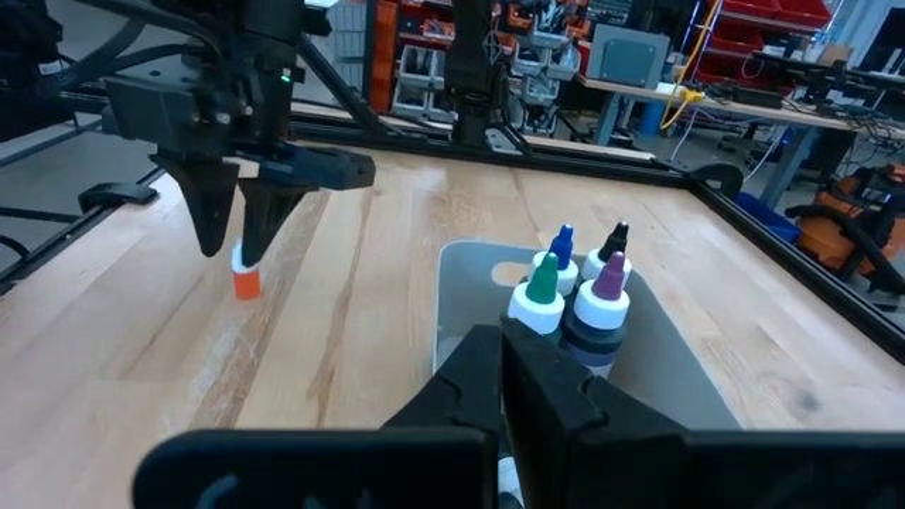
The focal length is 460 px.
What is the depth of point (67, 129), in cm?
254.1
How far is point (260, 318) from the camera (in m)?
0.332
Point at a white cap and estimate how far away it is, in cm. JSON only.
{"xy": [539, 316], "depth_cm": 23.1}
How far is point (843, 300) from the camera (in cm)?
46.5
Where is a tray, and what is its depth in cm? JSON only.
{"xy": [658, 373], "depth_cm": 26.7}
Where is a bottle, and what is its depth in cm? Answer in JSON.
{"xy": [596, 317], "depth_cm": 24.1}
